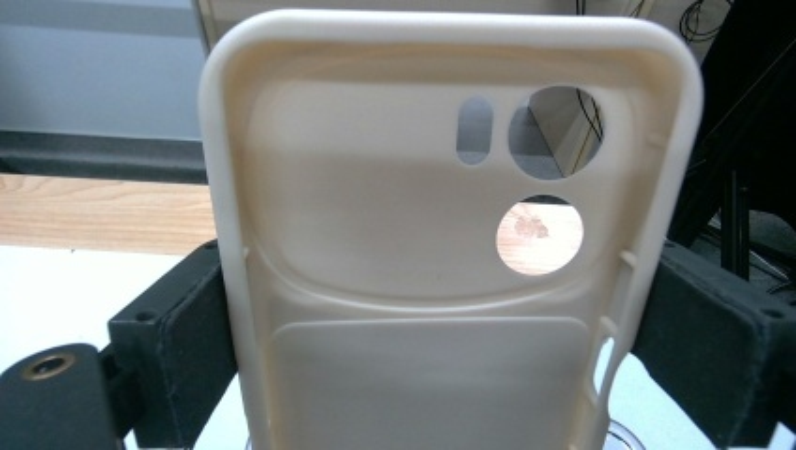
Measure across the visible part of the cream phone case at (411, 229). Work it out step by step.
Actual size ≈ 8.6 cm
Edge pixels: (218, 229), (665, 229)
Size in pixels = 665 - 218 = 447 px
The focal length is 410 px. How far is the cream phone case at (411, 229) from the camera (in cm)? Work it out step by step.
Depth = focal length · actual size / size in pixels = 410 · 8.6 / 447 = 7.9 cm
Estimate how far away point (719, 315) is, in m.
0.07
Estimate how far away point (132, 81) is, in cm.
123.9
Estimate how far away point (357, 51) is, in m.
0.07
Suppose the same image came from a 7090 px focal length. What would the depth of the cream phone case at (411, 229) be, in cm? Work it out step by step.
Depth = focal length · actual size / size in pixels = 7090 · 8.6 / 447 = 136.4 cm
